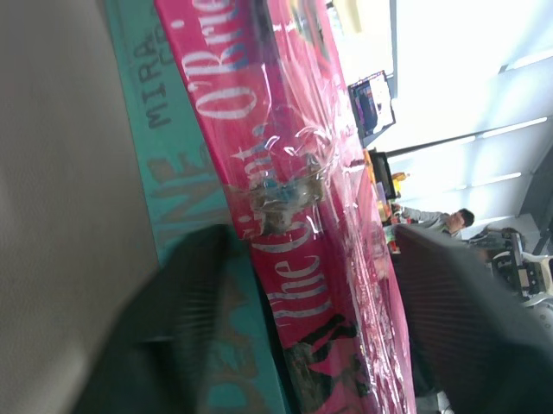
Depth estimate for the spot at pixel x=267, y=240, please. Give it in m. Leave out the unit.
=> 0.089
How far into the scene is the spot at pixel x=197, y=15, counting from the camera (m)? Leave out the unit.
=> 0.081
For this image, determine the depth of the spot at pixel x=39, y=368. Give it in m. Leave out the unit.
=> 0.077
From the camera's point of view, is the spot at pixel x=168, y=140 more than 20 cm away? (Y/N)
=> N
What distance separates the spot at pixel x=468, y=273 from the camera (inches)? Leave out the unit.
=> 2.9
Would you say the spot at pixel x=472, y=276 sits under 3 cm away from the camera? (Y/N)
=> N
